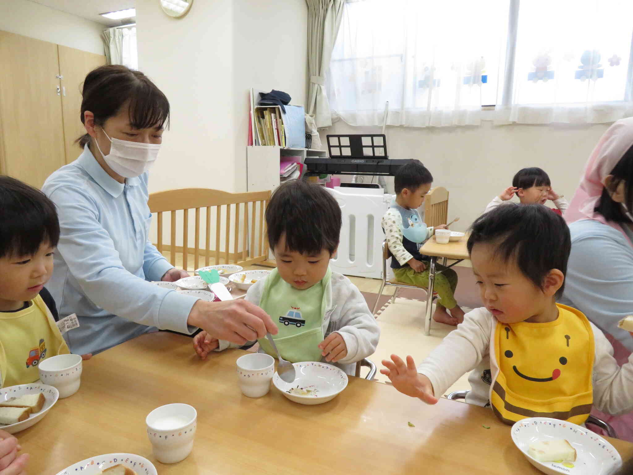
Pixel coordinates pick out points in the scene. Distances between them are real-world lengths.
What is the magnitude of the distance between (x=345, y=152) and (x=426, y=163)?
90 centimetres

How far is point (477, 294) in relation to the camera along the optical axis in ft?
11.1

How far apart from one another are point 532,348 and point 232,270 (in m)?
1.18

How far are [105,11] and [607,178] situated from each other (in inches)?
226

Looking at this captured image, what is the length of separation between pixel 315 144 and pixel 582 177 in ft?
11.6

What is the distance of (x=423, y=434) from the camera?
0.70 metres

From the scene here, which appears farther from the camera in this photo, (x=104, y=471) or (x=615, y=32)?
(x=615, y=32)

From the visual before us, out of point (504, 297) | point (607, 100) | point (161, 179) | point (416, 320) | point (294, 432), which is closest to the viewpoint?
point (294, 432)

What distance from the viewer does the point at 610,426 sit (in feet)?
2.93

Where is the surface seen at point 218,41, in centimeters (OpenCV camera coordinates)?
(-89, -176, 378)

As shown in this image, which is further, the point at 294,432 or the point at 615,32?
the point at 615,32

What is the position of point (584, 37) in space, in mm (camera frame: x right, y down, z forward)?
(2238, -1672, 3506)

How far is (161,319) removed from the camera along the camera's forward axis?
2.89 feet

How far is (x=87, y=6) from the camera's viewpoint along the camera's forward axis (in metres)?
4.84

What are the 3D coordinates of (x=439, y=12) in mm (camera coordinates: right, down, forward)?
(1153, -2118, 3947)

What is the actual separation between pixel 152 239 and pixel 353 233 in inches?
82.1

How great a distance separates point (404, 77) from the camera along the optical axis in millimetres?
4168

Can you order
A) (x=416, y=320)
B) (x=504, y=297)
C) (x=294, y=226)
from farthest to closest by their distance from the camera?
1. (x=416, y=320)
2. (x=294, y=226)
3. (x=504, y=297)

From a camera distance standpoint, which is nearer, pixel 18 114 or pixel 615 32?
pixel 615 32

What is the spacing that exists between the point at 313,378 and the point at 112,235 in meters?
0.70

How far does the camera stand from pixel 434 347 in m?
2.55

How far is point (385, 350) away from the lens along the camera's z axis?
245 cm

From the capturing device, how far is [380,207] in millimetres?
3725
